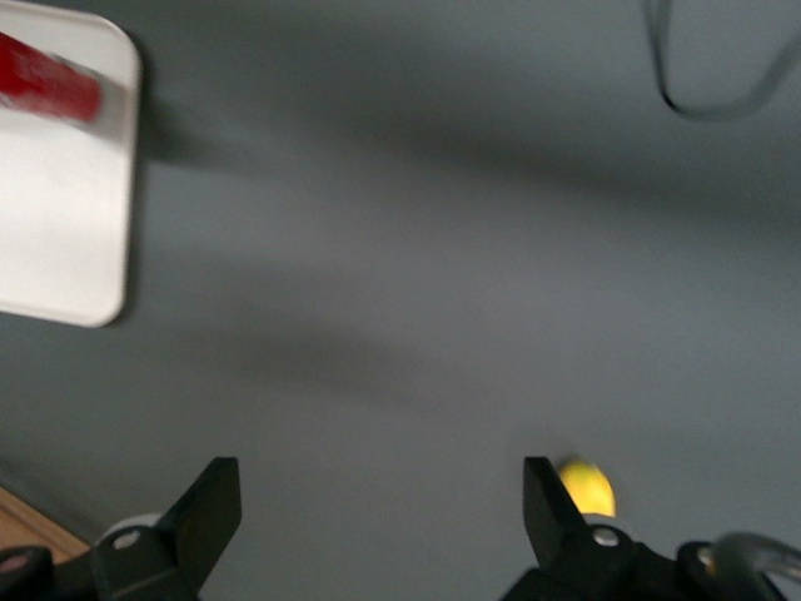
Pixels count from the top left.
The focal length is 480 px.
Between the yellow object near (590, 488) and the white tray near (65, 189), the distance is 0.54 m.
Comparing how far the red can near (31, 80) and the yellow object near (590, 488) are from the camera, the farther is the yellow object.
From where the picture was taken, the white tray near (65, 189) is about 0.43 m away.
